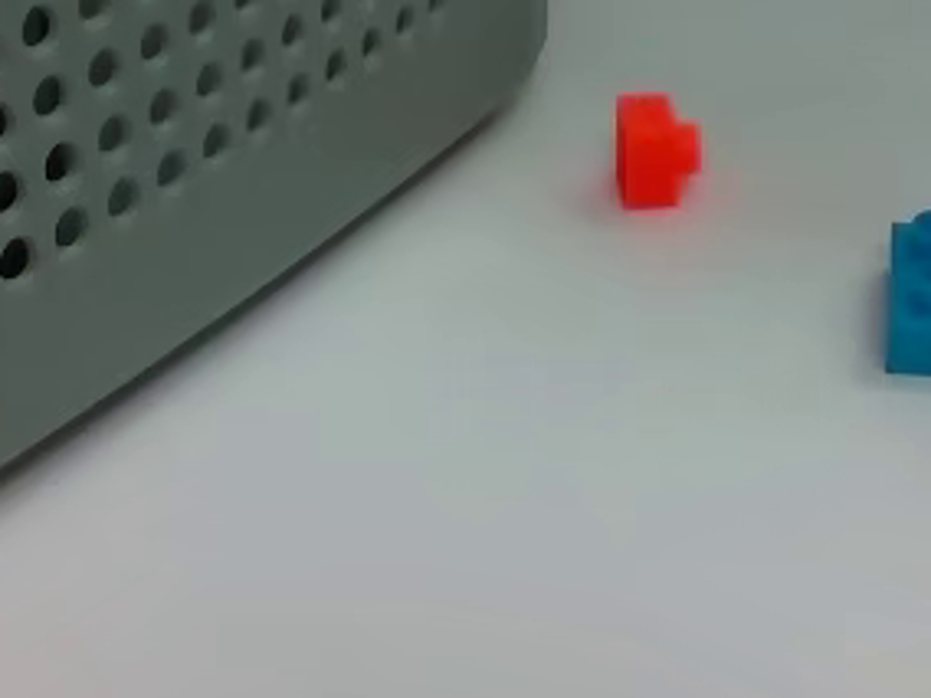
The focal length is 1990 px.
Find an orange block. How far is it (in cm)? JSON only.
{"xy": [657, 149], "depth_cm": 35.1}
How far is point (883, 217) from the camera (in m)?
0.35
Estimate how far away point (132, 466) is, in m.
0.29
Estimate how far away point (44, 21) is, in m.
0.27
